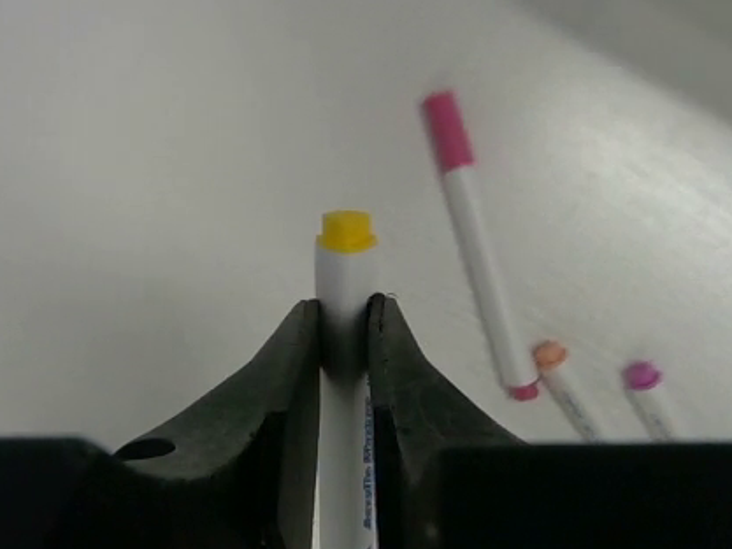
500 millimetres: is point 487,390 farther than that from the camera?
no
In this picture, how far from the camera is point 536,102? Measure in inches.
10.4 inches
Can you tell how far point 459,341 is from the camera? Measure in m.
0.270 metres
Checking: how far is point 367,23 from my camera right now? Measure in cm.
26.6 centimetres
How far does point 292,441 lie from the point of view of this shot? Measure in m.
0.092 metres
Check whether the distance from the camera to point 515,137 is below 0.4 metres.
yes
